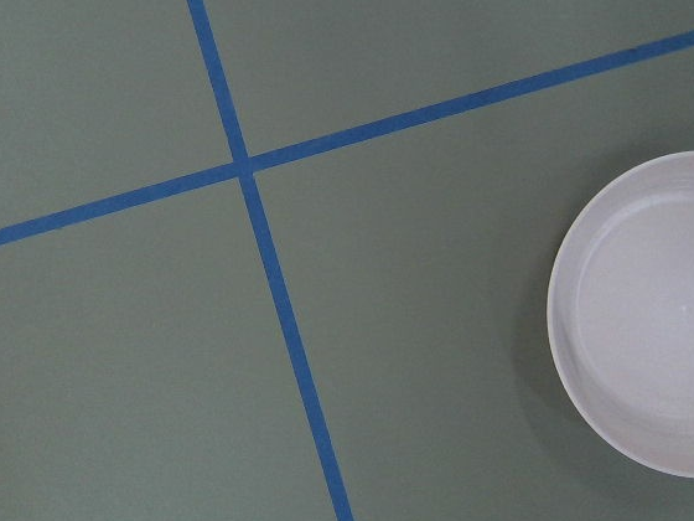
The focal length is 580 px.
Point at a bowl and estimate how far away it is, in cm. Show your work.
Pixel: (647, 293)
Opposite edges: (648, 163), (648, 465)
Span in the image = 465 - 163 = 302 px
Real span ~ 18.8 cm
Depth = focal length * real span / span in the image = 580 * 18.8 / 302 = 36.1 cm
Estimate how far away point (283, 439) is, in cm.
37.6
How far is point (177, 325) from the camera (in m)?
0.376
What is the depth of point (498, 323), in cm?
38.0
